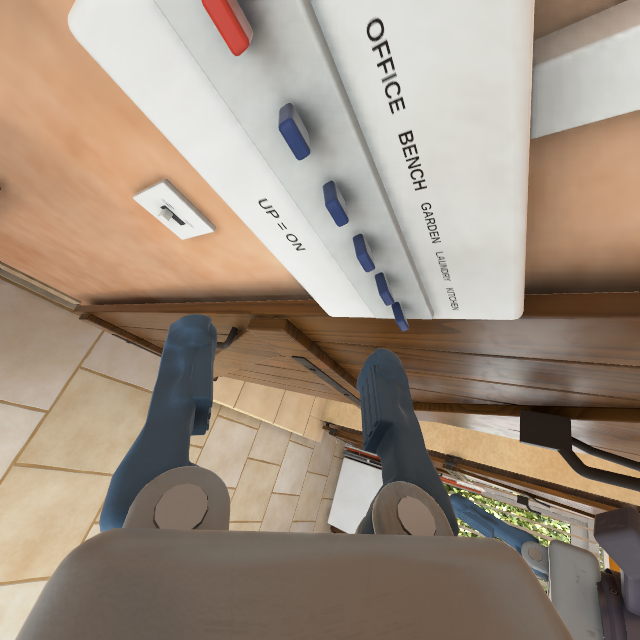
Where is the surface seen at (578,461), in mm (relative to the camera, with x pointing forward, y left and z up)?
(389, -349, -191)

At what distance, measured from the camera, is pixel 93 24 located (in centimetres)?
14.1

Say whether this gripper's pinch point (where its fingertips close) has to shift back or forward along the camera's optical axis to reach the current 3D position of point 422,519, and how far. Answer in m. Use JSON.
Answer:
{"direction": "back", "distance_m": 0.056}

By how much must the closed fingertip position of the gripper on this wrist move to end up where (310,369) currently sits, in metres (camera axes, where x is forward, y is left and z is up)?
(0.480, 0.008, -0.089)

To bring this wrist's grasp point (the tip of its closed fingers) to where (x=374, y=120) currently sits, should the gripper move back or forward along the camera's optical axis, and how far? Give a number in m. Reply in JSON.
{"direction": "forward", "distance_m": 0.019}

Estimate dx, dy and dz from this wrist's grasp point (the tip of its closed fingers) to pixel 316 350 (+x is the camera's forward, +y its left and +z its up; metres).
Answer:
(0.418, -0.005, -0.043)

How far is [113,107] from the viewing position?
284mm

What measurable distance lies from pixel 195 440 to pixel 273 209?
176.7 centimetres

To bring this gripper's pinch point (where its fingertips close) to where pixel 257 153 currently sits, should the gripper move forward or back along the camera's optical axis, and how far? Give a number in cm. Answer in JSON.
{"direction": "forward", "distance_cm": 5.6}

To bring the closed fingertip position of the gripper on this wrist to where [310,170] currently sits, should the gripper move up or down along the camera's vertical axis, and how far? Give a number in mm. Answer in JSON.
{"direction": "up", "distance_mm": 102}

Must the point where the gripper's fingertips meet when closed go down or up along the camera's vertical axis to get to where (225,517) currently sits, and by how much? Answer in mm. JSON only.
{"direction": "down", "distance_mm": 23}

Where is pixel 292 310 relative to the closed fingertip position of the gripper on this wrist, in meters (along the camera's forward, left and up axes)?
(0.334, 0.032, 0.030)

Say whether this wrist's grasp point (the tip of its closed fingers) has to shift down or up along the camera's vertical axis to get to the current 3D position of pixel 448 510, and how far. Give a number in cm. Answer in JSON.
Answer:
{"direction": "down", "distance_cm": 3.3}

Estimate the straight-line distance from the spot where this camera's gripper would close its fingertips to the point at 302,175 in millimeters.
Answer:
114

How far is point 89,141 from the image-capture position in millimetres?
336

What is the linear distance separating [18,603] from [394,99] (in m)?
1.894

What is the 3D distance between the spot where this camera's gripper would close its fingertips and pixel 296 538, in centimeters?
8.1

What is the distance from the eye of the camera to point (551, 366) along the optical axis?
1.146ft

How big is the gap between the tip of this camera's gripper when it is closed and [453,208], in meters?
0.130

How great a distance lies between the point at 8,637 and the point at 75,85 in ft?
6.025
